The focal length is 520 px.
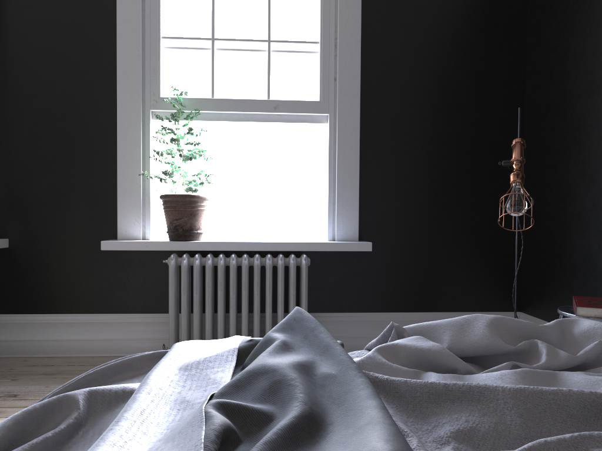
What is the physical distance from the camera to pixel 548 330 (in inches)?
56.2

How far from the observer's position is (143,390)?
1.14m

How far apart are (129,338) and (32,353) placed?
0.74 metres

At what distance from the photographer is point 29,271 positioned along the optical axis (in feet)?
13.2

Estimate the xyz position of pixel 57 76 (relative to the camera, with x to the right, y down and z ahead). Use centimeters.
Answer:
(-186, -122, 400)

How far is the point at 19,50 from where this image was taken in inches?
156

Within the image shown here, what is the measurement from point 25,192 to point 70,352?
1279 millimetres

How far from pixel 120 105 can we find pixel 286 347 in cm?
319

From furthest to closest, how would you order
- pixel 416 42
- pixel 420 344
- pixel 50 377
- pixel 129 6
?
pixel 416 42 → pixel 129 6 → pixel 50 377 → pixel 420 344

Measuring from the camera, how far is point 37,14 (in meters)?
3.97

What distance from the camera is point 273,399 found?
1.03 metres

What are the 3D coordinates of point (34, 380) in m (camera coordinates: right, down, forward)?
(-1.76, 0.96, 3.45)

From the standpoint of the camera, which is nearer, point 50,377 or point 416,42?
point 50,377

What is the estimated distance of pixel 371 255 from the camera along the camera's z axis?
13.8 feet

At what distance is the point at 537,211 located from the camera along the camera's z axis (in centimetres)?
407

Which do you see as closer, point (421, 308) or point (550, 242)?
point (550, 242)

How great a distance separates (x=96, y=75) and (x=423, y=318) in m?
3.21

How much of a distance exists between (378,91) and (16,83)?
9.20 ft

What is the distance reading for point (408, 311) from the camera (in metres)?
4.26

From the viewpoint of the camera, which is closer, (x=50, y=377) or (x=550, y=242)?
(x=50, y=377)

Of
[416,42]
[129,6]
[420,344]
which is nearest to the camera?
[420,344]

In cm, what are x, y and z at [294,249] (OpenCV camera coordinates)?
(-5, 10, 388)

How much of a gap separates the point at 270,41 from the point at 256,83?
34cm
